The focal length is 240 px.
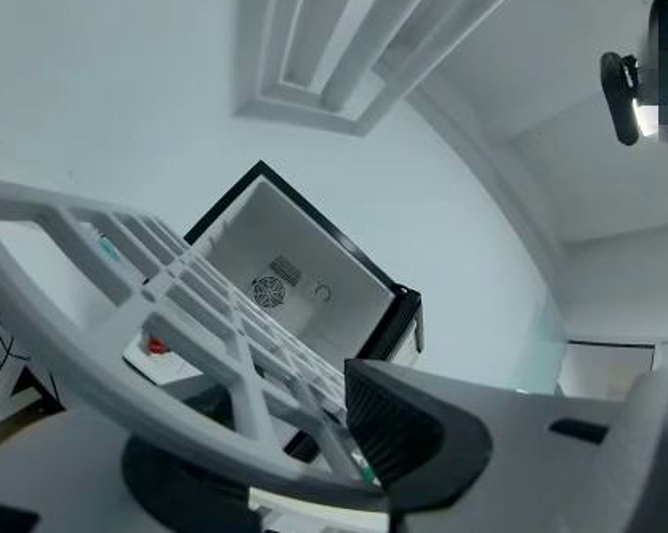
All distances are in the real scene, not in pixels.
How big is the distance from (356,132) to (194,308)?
130.8cm

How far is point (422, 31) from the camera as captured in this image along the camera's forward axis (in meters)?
1.196

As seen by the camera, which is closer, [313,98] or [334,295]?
[334,295]

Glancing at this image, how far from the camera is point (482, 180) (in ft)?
5.152

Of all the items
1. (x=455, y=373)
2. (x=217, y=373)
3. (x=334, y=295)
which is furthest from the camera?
(x=455, y=373)

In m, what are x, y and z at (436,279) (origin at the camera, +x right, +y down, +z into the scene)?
(0.541, 0.073, 1.251)

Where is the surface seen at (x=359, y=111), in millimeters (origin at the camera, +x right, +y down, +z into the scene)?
(164, -866, 1191)

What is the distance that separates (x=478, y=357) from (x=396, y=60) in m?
2.056

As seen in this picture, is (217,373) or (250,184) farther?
(250,184)

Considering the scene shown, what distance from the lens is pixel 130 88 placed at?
377 mm

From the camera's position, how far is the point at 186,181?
0.795 m

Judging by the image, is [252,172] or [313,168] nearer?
[252,172]

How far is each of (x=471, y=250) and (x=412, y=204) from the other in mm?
513

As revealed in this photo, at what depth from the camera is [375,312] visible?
0.514 metres

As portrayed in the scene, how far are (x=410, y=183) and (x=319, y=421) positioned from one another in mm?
1347

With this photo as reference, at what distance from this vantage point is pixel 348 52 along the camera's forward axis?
79.4 centimetres

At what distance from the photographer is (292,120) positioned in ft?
3.357

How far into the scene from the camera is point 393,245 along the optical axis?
115.6cm

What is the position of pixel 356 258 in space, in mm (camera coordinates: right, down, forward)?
(45, -16, 487)

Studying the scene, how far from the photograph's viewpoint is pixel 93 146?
1.308 ft

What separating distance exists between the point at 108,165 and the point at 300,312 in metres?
0.736

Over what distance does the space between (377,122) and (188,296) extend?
125.2cm

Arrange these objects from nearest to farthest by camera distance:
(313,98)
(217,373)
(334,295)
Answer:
(217,373) → (334,295) → (313,98)
